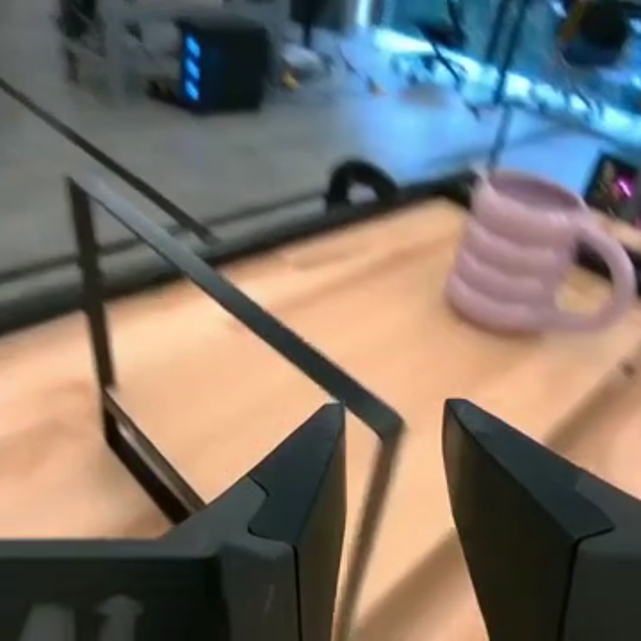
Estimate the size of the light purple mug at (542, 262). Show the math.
Physical size: about 12.6 cm
Edges: (464, 239), (634, 289)
Apparent size = sqrt((634 - 464)^2 + (289 - 239)^2) = 177 px
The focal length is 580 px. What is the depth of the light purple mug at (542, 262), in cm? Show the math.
Distance from the camera = focal length * physical size / apparent size = 580 * 12.6 / 177 = 41.3 cm
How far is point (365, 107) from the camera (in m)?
3.386
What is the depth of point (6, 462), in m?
0.345
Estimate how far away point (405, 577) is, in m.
0.295
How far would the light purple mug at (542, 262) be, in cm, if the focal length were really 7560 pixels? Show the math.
Distance from the camera = focal length * physical size / apparent size = 7560 * 12.6 / 177 = 538.2 cm
